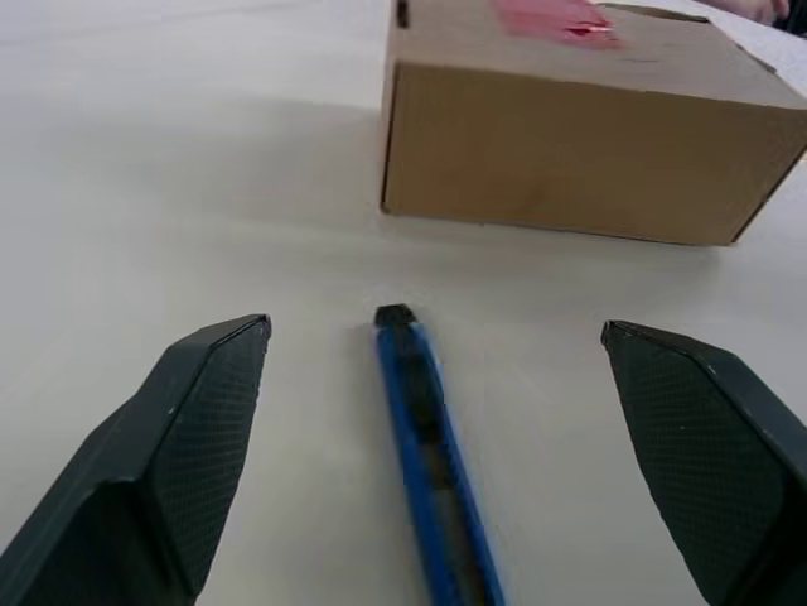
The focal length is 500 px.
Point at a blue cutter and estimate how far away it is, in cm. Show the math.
Position in the image: (423, 456)
Edges: (401, 466), (460, 451)
Span in pixels = √((460 − 401)² + (466 − 451)²) = 61 px
True span ≈ 1.5 cm
Depth = focal length × true span ÷ span in pixels = 500 × 1.5 ÷ 61 = 12.3 cm
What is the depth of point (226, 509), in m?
0.077
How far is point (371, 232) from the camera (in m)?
0.184
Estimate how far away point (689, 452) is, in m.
0.073
